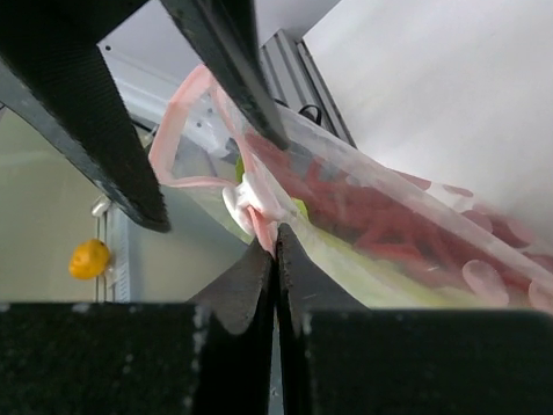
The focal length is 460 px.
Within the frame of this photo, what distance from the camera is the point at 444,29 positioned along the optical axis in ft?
1.679

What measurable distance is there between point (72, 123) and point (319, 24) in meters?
0.617

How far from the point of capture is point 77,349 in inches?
1.49

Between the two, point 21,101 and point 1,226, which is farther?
point 1,226

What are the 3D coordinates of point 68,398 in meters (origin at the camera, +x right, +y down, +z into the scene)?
(-0.016, 0.015, 0.036)

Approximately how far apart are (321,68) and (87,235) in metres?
0.689

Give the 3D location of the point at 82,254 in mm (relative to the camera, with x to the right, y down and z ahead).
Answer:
(-350, 84, 822)

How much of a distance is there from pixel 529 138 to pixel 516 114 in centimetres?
2.9

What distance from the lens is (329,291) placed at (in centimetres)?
8.9

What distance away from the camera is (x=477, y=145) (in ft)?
1.462

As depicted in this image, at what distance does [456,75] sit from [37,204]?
35.43 inches

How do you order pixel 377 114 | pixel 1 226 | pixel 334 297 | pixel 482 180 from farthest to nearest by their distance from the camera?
pixel 1 226, pixel 377 114, pixel 482 180, pixel 334 297

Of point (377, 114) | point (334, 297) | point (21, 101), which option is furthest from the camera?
point (377, 114)

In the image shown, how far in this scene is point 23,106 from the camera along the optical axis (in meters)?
0.115

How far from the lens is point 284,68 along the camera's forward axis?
26.22 inches

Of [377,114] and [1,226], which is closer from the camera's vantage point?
[377,114]

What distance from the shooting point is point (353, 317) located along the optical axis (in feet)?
0.124

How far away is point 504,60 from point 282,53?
1.088ft

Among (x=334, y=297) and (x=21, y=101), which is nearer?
(x=334, y=297)

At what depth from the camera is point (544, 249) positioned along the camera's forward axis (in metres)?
0.372

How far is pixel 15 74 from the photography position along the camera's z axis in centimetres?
11.0

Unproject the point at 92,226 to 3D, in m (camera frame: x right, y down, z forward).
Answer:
(-0.424, 0.043, 1.045)
